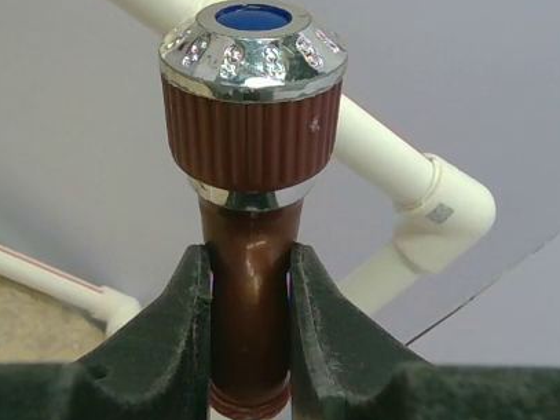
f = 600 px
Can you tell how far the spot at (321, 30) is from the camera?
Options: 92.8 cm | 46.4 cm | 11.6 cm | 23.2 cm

11.6 cm

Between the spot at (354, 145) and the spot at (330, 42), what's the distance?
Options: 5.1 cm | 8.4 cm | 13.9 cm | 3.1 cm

13.9 cm

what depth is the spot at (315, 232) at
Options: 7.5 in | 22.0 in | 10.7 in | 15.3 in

22.0 in

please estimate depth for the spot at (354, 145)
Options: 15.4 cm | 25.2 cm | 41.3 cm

25.2 cm

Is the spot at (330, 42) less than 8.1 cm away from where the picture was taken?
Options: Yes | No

No

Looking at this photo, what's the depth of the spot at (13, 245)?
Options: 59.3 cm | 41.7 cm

59.3 cm

